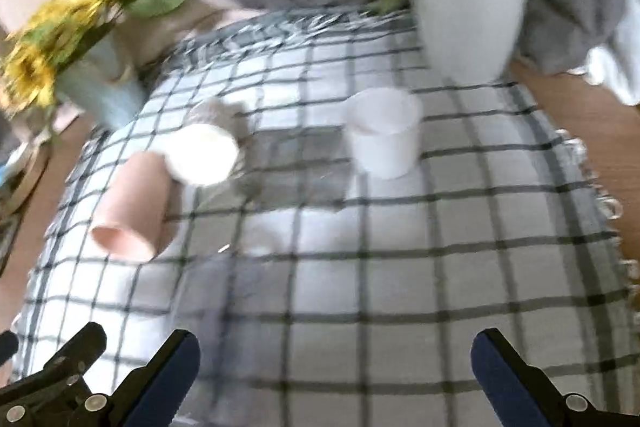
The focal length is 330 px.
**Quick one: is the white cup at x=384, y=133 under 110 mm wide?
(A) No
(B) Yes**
B

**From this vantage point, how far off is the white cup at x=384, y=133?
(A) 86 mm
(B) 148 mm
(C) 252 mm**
C

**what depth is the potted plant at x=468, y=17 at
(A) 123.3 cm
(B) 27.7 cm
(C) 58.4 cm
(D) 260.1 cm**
B

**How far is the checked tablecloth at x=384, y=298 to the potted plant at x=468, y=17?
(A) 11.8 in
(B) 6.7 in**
A

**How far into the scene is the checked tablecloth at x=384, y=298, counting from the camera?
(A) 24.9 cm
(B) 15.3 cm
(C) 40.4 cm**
A

